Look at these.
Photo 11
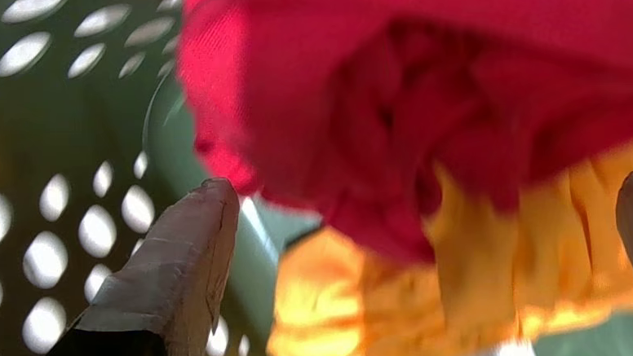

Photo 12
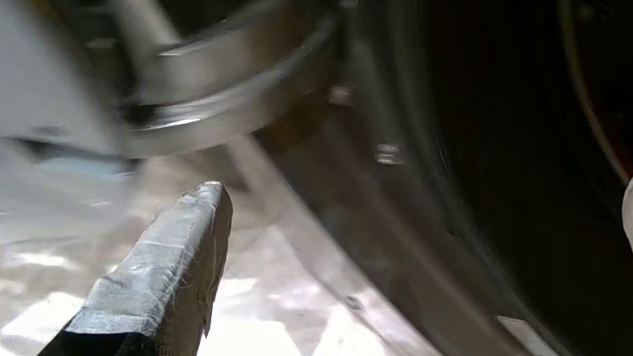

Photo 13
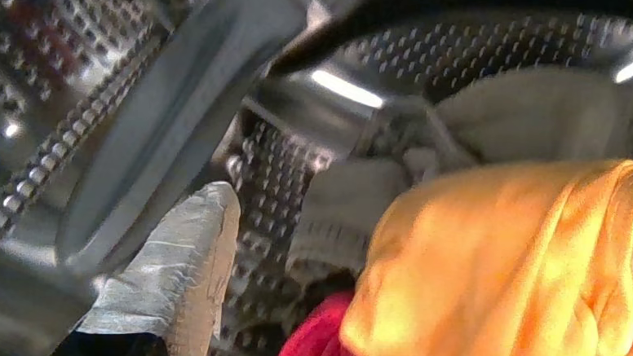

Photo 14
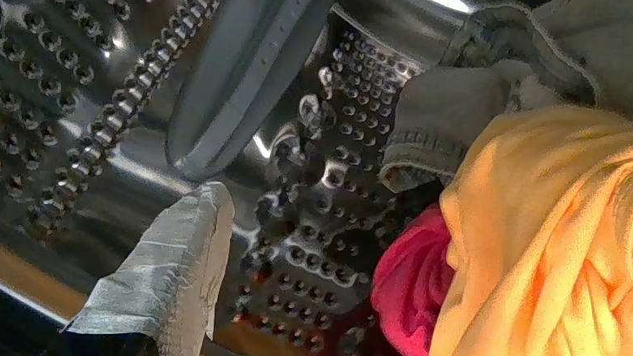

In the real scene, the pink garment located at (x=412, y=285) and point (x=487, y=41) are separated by 26.5 cm, point to point.
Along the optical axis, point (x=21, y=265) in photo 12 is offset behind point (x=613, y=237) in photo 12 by 43.3 cm.
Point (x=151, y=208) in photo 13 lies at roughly 36.2 cm from the camera.
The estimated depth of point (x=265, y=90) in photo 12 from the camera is 19.6 cm.
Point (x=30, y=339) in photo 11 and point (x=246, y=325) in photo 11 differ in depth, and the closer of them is point (x=30, y=339) in photo 11.
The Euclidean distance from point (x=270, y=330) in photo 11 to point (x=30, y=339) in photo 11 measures 14.7 cm.
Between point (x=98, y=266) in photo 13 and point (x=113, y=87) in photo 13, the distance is 13.0 cm.
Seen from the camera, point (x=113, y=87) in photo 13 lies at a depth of 38.7 cm.
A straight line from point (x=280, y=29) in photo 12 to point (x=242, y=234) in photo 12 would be 54.7 cm long.
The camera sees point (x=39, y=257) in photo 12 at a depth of 71.6 cm.
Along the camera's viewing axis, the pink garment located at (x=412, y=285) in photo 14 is 26.2 cm out.
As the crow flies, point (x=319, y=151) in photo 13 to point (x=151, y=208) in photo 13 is 18.1 cm.
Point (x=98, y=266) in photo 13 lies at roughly 32.7 cm from the camera.
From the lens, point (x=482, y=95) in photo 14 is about 36.4 cm away.
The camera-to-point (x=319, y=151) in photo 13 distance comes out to 49.7 cm.
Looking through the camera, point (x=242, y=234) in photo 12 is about 70.7 cm away.
